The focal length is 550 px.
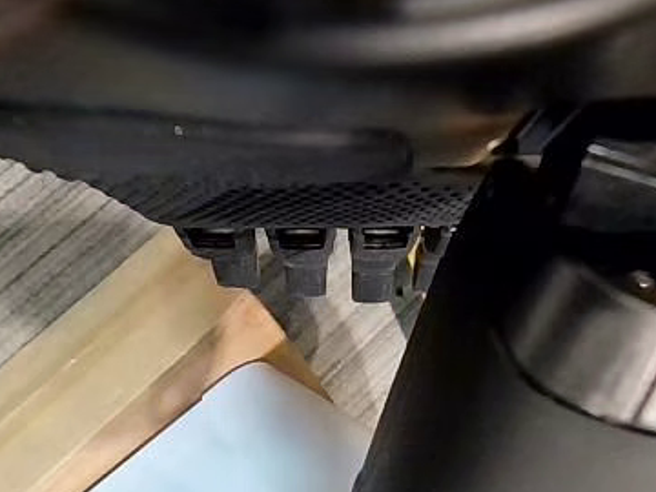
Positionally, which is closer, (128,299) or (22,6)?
(22,6)

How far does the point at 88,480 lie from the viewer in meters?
0.447

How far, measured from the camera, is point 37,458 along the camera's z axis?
444 mm

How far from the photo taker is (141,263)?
574 millimetres

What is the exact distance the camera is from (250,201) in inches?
3.62

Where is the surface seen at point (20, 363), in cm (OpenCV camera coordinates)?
(-30.0, 11.6, 54.0)

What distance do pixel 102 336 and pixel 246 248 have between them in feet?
1.383

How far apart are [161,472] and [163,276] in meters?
0.186

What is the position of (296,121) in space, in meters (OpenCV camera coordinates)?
(-0.003, -0.011, 0.053)

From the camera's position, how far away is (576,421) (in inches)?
2.01

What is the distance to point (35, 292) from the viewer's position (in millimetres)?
554

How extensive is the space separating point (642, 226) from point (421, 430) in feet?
0.102

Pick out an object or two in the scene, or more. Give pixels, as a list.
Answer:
- cardboard sheet [11, 480]

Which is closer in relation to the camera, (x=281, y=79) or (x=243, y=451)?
(x=281, y=79)

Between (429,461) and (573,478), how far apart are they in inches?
0.60

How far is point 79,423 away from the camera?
1.480ft

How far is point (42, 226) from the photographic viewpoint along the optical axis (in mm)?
544

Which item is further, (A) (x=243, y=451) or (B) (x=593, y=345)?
(A) (x=243, y=451)
